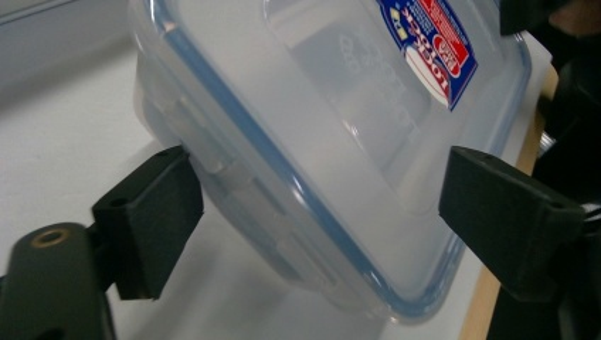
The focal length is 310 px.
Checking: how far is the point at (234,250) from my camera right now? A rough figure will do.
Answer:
about 5 inches
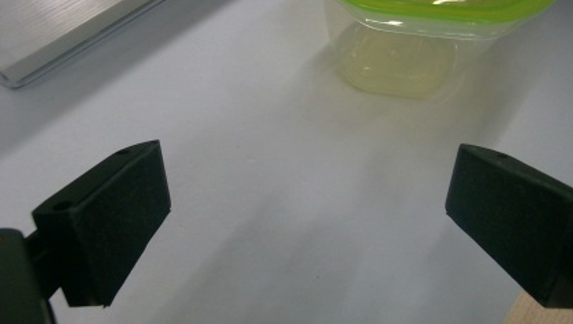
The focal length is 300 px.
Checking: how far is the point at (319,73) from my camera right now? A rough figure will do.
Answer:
about 7 inches
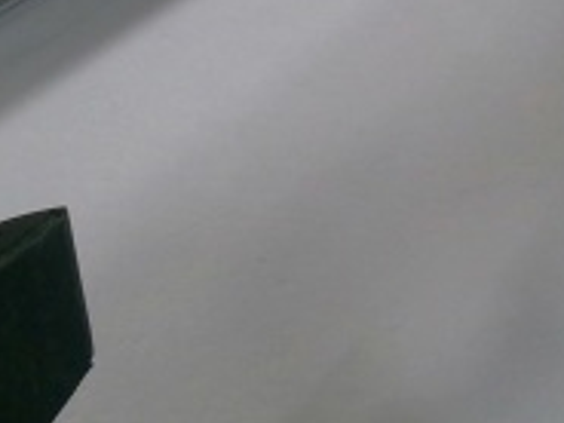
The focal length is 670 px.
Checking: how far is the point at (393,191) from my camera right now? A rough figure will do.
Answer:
about 7 inches
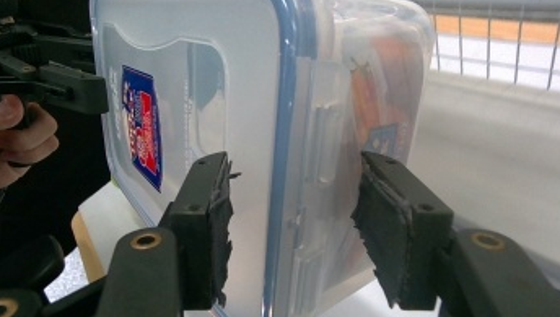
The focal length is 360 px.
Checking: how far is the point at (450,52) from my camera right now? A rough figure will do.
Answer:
about 16 inches
